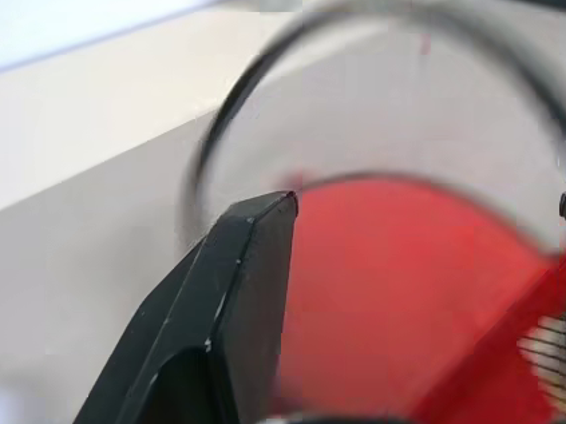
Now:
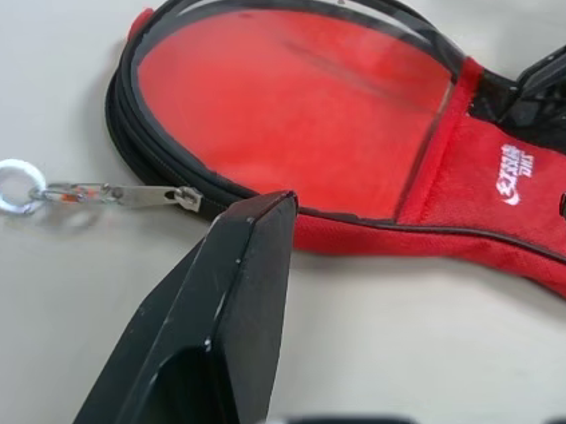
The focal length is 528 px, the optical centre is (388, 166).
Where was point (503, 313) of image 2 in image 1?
out of view
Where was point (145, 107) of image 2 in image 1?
out of view
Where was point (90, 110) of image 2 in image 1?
out of view
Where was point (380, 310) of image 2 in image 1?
out of view
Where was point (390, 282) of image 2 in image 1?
out of view
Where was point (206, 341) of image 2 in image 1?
on the gripper
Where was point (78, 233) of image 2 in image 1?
out of view
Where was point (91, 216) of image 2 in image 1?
out of view
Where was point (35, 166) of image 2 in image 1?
out of view
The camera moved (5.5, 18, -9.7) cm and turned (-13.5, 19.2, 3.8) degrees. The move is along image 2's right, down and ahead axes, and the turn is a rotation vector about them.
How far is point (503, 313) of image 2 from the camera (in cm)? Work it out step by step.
In image 1: out of view, so can't triangulate
Estimated depth ≈ 20.4 cm
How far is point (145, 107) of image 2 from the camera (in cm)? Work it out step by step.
In image 1: out of view, so can't triangulate
Estimated depth ≈ 20.6 cm
